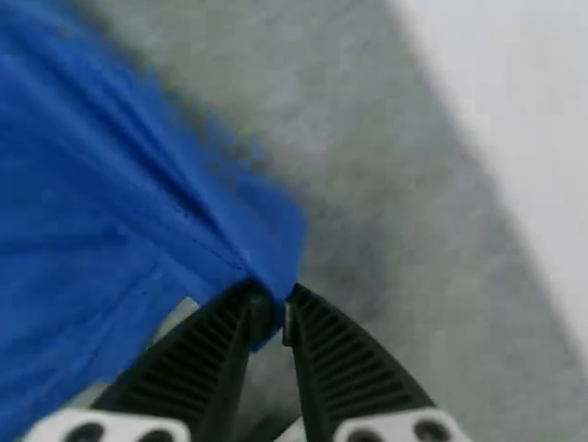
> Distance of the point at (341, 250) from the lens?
27.3cm
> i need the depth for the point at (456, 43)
28.3cm
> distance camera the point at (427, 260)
30.5cm
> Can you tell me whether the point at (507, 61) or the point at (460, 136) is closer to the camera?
the point at (507, 61)
